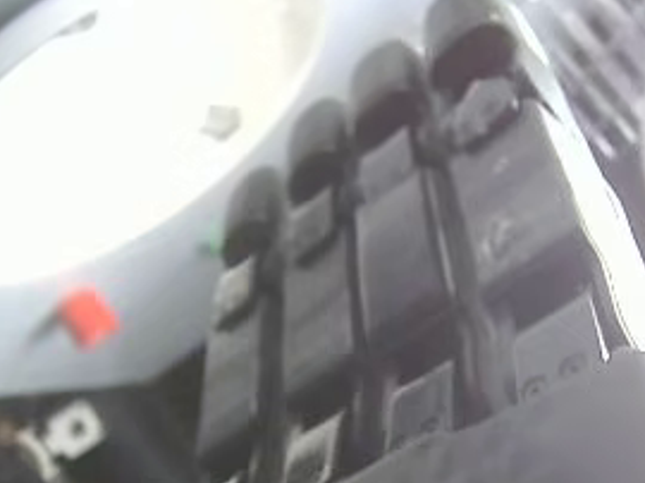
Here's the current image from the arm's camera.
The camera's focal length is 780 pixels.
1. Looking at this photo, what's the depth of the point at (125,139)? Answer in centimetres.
38.0 centimetres
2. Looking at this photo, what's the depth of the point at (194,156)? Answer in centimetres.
42.9 centimetres
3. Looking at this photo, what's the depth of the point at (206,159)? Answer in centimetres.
42.5 centimetres
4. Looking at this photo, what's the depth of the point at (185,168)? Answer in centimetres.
43.6 centimetres
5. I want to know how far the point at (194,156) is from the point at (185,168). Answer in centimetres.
1.1 centimetres
